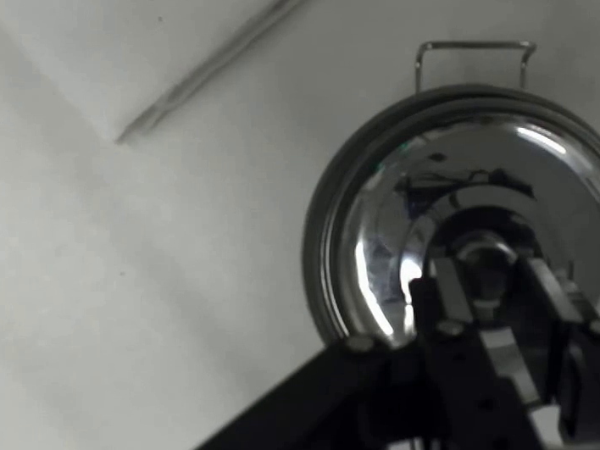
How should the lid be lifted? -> Grip the knob at its centre and lift straight up.
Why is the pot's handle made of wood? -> It isn't; it's a metal wire handle.
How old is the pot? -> I can't tell the pot's age from the photo.
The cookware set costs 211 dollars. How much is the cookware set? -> The cookware set costs 211 dollars.
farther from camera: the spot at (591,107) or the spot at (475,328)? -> the spot at (591,107)
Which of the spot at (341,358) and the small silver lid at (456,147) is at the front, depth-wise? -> the spot at (341,358)
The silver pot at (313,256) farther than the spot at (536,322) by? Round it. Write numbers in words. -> five centimetres
